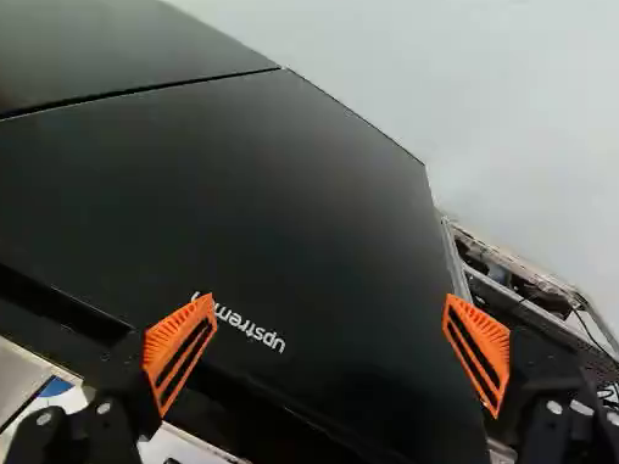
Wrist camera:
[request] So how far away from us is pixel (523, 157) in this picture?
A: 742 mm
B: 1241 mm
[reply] A
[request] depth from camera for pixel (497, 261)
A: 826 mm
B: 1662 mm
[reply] A
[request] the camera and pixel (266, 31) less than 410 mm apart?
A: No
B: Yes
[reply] A
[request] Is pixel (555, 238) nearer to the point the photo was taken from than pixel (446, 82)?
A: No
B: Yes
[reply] A
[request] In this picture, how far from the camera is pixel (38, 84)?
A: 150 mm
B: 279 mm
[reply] B
